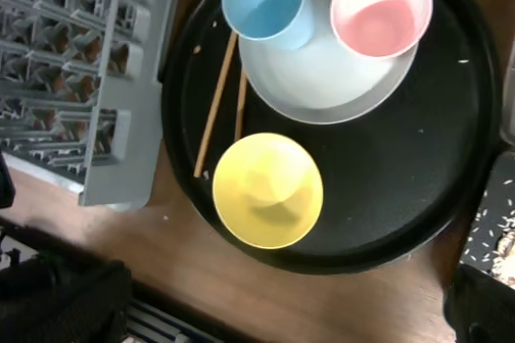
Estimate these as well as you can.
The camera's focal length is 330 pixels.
Camera frame vertical offset sign from the gripper's centerline for the pink cup at pixel (382, 4):
up
the pink cup at pixel (382, 4) forward separation from fingertips along the gripper's pointing direction:
0.228 metres
the blue cup at pixel (266, 0) distance along gripper axis:
0.271 metres
fingertips to the round black tray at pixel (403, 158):
0.285 metres
left or right from the fingertips to the blue cup at pixel (266, 0):
left
left or right from the fingertips to the pink cup at pixel (382, 4):
right
